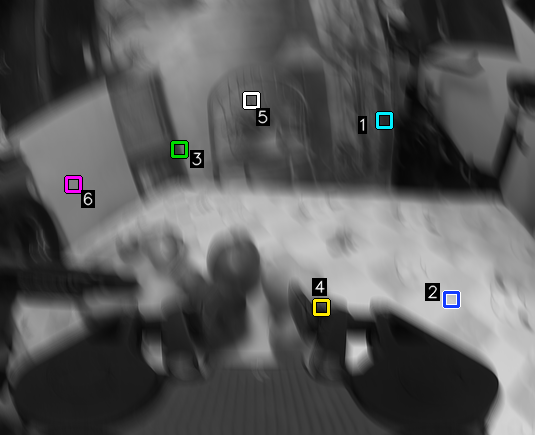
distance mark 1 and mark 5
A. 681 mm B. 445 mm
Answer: A. 681 mm
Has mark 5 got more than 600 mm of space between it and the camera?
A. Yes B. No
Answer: A. Yes
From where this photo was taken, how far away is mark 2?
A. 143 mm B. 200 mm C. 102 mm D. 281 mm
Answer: B. 200 mm
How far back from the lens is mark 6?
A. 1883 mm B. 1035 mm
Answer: B. 1035 mm
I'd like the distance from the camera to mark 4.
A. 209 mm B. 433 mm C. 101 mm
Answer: C. 101 mm
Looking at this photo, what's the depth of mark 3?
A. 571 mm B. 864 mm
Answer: B. 864 mm
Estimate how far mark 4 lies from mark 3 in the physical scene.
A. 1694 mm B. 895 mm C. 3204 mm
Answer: B. 895 mm
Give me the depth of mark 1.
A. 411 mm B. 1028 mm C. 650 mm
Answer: B. 1028 mm
